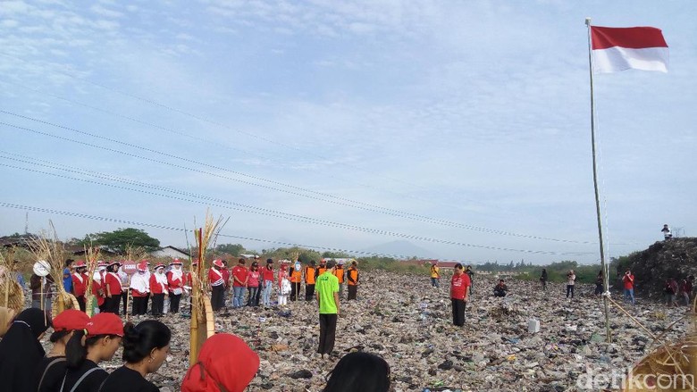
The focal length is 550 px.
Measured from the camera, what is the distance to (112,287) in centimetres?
1278

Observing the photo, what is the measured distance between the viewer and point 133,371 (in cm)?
281

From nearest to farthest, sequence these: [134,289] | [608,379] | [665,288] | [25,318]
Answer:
1. [25,318]
2. [608,379]
3. [134,289]
4. [665,288]

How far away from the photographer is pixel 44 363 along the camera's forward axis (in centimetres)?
349

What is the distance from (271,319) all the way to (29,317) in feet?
31.6

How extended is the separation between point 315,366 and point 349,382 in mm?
6549

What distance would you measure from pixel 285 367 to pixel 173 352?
2275 millimetres

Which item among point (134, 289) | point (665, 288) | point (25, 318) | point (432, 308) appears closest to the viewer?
point (25, 318)

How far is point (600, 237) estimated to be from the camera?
9891 millimetres

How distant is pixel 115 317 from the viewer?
350cm

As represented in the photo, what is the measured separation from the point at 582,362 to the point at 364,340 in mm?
3889

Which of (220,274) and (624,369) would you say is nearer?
(624,369)

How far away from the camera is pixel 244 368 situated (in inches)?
93.0

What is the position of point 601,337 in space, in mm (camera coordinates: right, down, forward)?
(4959, 2781, 10805)

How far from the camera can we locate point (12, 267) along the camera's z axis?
9227 millimetres

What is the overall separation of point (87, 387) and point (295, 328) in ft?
29.3

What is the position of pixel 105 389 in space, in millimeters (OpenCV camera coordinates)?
(-1202, 961, 2734)

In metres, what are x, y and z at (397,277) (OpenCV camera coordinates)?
(2.95, 4.93, 33.44)

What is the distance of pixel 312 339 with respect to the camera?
1041cm

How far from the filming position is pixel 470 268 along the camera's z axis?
24156mm

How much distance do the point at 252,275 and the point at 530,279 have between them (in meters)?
25.9

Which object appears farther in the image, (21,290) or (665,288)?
(665,288)
